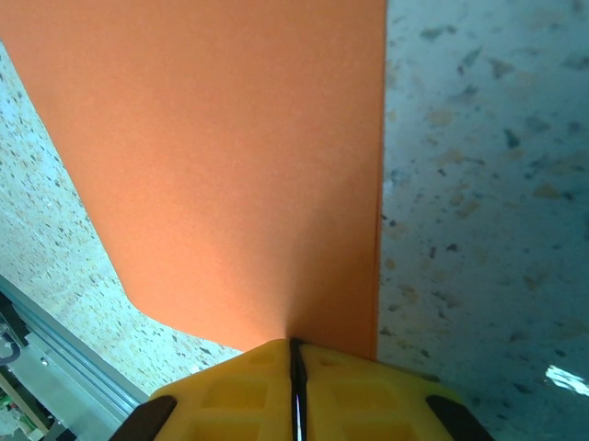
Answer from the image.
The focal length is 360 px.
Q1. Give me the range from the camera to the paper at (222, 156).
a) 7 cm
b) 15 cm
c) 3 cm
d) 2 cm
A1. a)

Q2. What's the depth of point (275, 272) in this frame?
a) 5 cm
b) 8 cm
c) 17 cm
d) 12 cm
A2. b)

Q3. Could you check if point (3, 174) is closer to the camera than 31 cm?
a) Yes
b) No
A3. a)

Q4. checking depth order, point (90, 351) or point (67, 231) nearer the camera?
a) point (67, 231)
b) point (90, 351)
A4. a)

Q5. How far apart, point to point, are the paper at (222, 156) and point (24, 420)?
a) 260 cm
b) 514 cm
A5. a)

